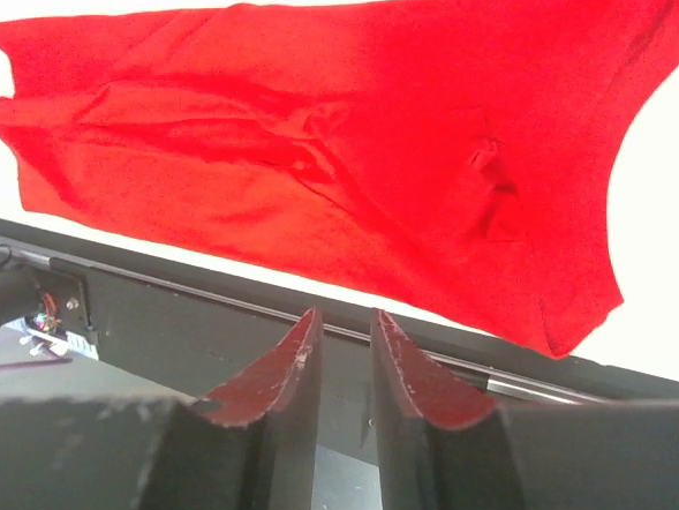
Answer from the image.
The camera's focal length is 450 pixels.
Input: Could you estimate how far the spot at pixel x=115, y=10 is from the camera?
Output: 41.4cm.
Input: how far away is the spot at pixel x=423, y=102 from the camera in this shot
Output: 31.8cm.
Input: Distance between the spot at pixel x=439, y=178 and the spot at pixel x=357, y=422 please
Output: 25.0cm.
